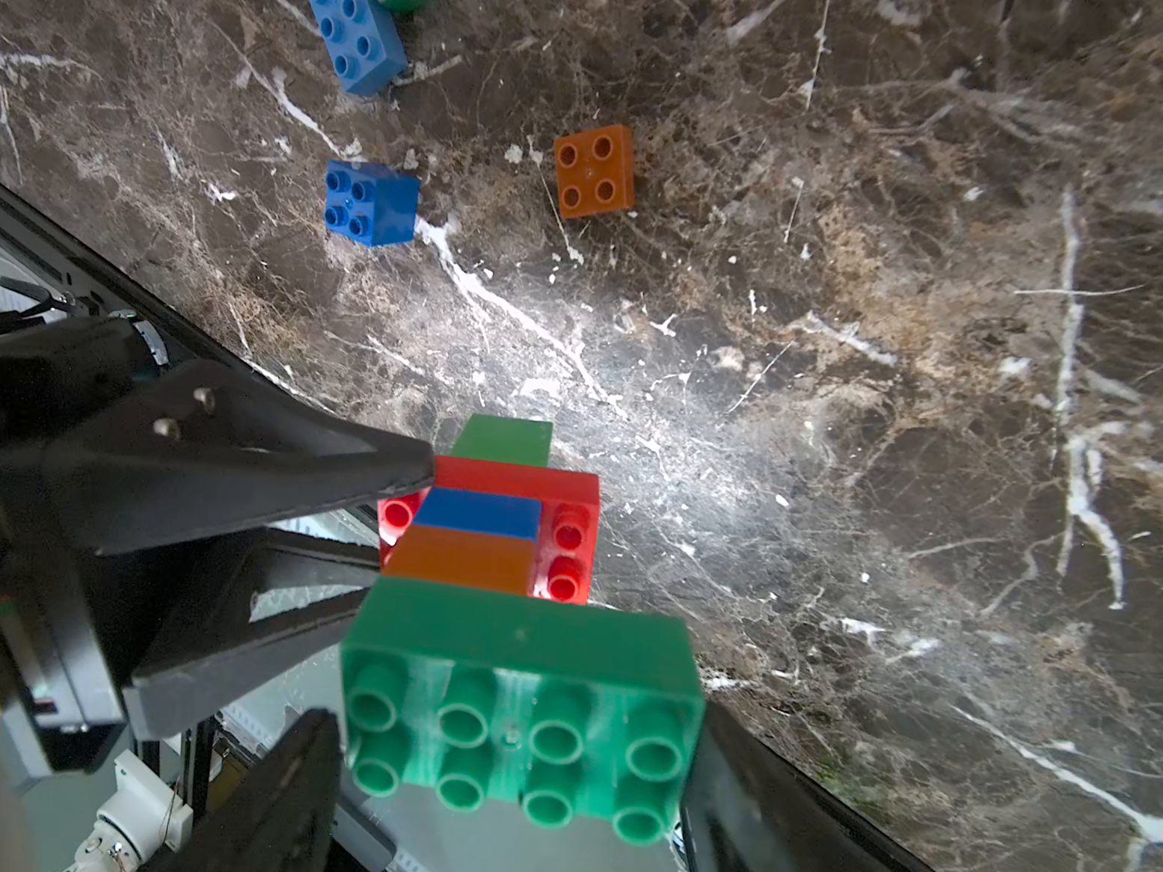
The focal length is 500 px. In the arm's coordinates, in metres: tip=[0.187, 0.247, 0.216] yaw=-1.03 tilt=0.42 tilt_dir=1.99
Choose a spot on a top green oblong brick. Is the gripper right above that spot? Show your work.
Top green oblong brick: at (518, 683)
Where the gripper would land: (517, 733)
Offset right in the image ~ 0.001 m
Offset up in the image ~ 0.016 m
Image right, in the arm's axes = (cos(yaw), sin(yaw)) = (cos(-1.03), sin(-1.03)) = (0.515, -0.857)
Image up, in the arm's axes = (-sin(yaw), cos(yaw)) = (0.857, 0.515)
Move = offset right * image right + offset up * image up = 0.001 * (0.515, -0.857) + 0.016 * (0.857, 0.515) = (0.014, 0.007) m
New position = tip + move = (0.187, 0.247) + (0.014, 0.007) = (0.201, 0.254) m
Distance to move = sqrt(0.014**2 + 0.007**2) = 0.016 m
Lined up (within 0.02 m)? 0.016 < 0.02, so yes
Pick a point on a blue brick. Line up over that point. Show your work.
Blue brick: at (369, 204)
Where the gripper would land: (517, 733)
Offset right in the image ~ -0.158 m
Offset up in the image ~ 0.087 m
Image right, in the arm's axes = (cos(yaw), sin(yaw)) = (cos(-1.03), sin(-1.03)) = (0.515, -0.857)
Image up, in the arm's axes = (-sin(yaw), cos(yaw)) = (0.857, 0.515)
Move = offset right * image right + offset up * image up = -0.158 * (0.515, -0.857) + 0.087 * (0.857, 0.515) = (-0.007, 0.180) m
New position = tip + move = (0.187, 0.247) + (-0.007, 0.180) = (0.180, 0.427) m
Distance to move = sqrt((-0.007)**2 + 0.180**2) = 0.180 m
Lined up before moving (within 0.02 m)? 0.180 >= 0.02, so no
